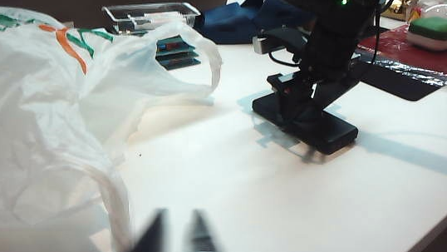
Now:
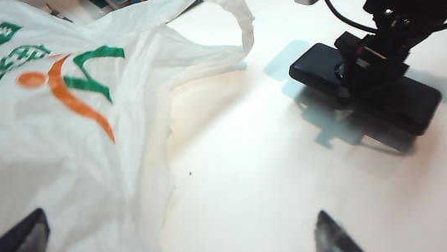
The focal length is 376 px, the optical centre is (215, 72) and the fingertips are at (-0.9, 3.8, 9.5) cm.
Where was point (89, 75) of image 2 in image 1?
[83, 39]
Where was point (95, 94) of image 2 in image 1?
[83, 49]
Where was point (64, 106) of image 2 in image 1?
[60, 46]
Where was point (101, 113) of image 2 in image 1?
[83, 59]
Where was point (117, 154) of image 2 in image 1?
[84, 80]
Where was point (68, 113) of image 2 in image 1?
[61, 50]
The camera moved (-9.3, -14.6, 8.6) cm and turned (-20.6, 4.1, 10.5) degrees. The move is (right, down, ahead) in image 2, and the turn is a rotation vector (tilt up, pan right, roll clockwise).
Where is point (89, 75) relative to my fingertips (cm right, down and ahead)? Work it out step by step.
Match in image 1: (83, 39)
Lens distortion: small
With the camera's turn undone = (83, 39) rotated by (20.6, -4.1, -10.5) degrees = (20, -79)
Disparity in y = -79 − 75 = -154 px
Pixels from centre = -79 − 72 = -151 px
Depth = (focal length × move down − pixels from centre × move ahead) / disparity = (376 × (-14.6) − (-151) × 8.6) / (-154) = (-5489.6 − (-1298.6)) / (-154) = -4191 / (-154) = 27.2 cm
Right of the camera = (x − centre x) × depth / focal length = (89 − 215) × 27.2 / 376 = -9.1 cm
Down from the camera = (y − centre y) × depth / focal length = (75 − 72) × 27.2 / 376 = 0.2 cm
Offset = (right, down, depth) − fingertips = (-9.1, 0.2, 27.2) − (-0.9, 3.8, 9.5) = (-8.2, -3.6, 17.7) cm
If I closed now, would that point be between the fingertips? no
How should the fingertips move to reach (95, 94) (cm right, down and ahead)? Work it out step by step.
Match in image 1: (83, 49)
Lens distortion: small
With the camera's turn undone = (83, 49) rotated by (20.6, -4.1, -10.5) degrees = (24, -67)
Disparity in y = -67 − 94 = -161 px
Pixels from centre = -67 − 72 = -139 px
Depth = (focal length × move down − pixels from centre × move ahead) / disparity = (376 × (-14.6) − (-139) × 8.6) / (-161) = (-5489.6 − (-1195.4)) / (-161) = -4294.2 / (-161) = 26.7 cm
Right of the camera = (x − centre x) × depth / focal length = (95 − 215) × 26.7 / 376 = -8.5 cm
Down from the camera = (y − centre y) × depth / focal length = (94 − 72) × 26.7 / 376 = 1.6 cm
Offset = (right, down, depth) − fingertips = (-8.5, 1.6, 26.7) − (-0.9, 3.8, 9.5) = (-7.6, -2.2, 17.2) cm
If I closed now, would that point be between the fingertips? no
